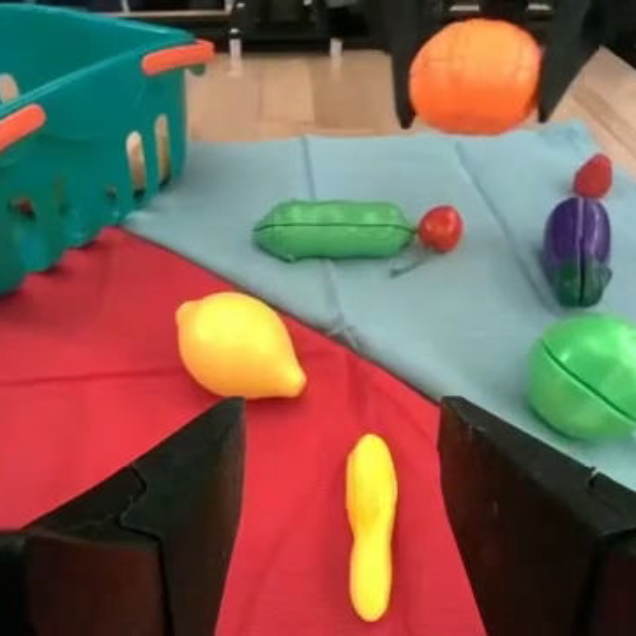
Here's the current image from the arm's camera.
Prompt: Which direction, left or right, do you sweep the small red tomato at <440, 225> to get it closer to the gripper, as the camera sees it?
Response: Left.

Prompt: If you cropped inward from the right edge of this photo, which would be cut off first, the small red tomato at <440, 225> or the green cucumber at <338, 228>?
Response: The small red tomato.

